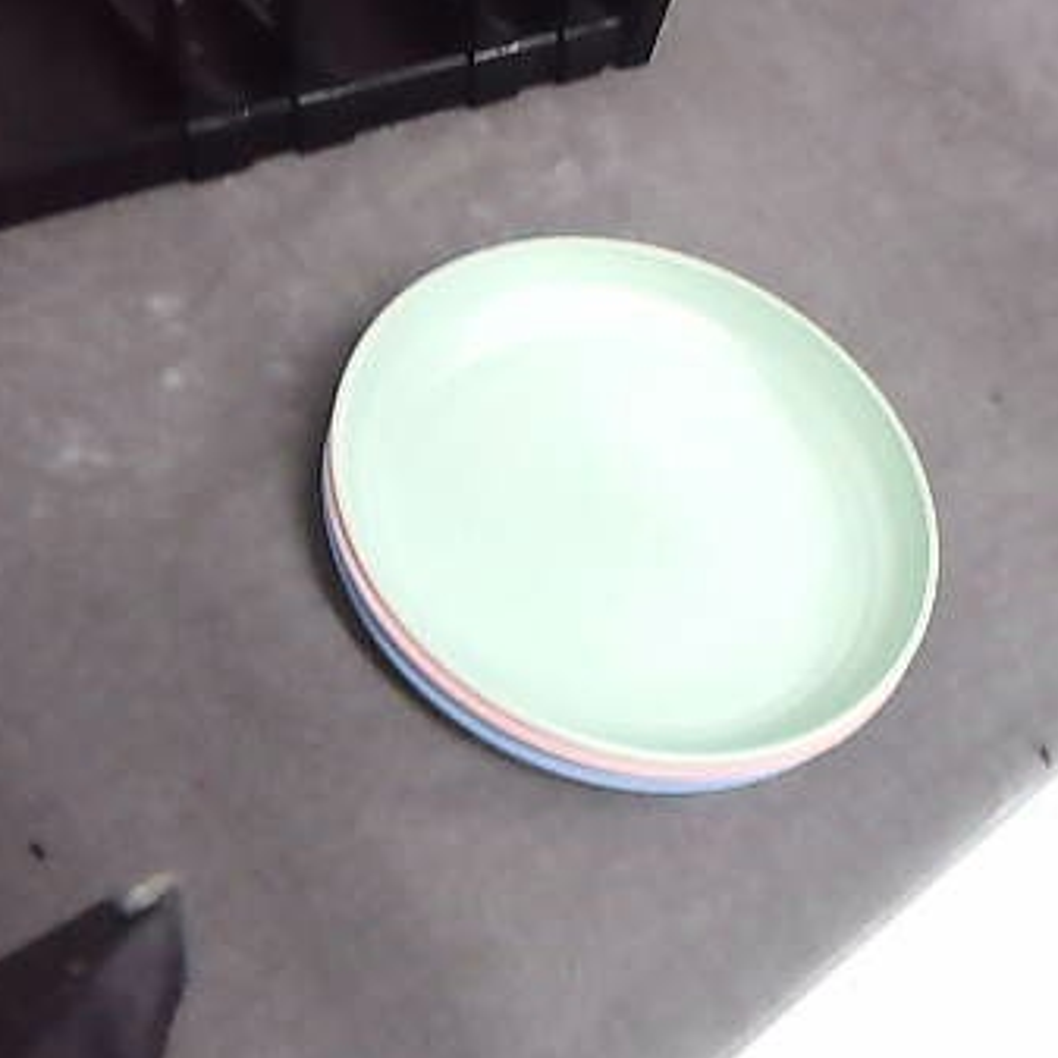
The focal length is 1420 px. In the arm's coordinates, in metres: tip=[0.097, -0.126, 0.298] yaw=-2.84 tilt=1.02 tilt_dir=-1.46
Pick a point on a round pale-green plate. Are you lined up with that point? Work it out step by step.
Round pale-green plate: at (635, 503)
Going straight down, the gripper lands: below the picture
Gap right in the picture ≈ 0.053 m
Gap up in the picture ≈ 0.259 m
Picture right, in the arm's axes = (cos(yaw), sin(yaw)) = (cos(-2.84), sin(-2.84)) = (-0.955, -0.297)
Picture up, in the arm's axes = (-sin(yaw), cos(yaw)) = (0.297, -0.955)
Move = gap right · picture right + gap up · picture up = 0.053 · (-0.955, -0.297) + 0.259 · (0.297, -0.955) = (0.026, -0.263) m
New position = tip + move = (0.097, -0.126) + (0.026, -0.263) = (0.123, -0.389) m
Distance to move = √(0.026² + (-0.263)²) = 0.264 m
Lined up (within 0.02 m)? 0.264 ≥ 0.02, so no
